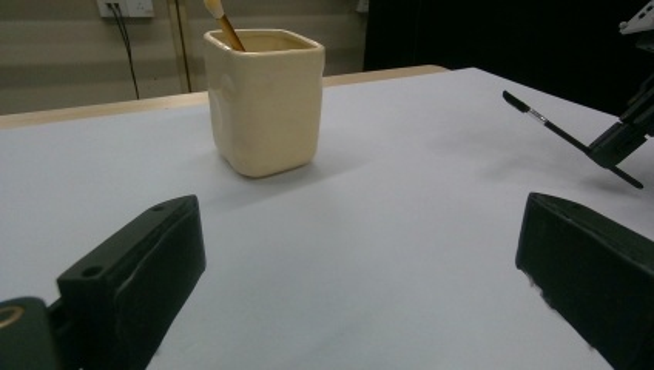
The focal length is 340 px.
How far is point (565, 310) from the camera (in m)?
0.074
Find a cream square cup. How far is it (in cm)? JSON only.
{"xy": [264, 80], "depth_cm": 24.7}
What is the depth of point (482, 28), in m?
1.234
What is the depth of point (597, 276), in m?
0.066
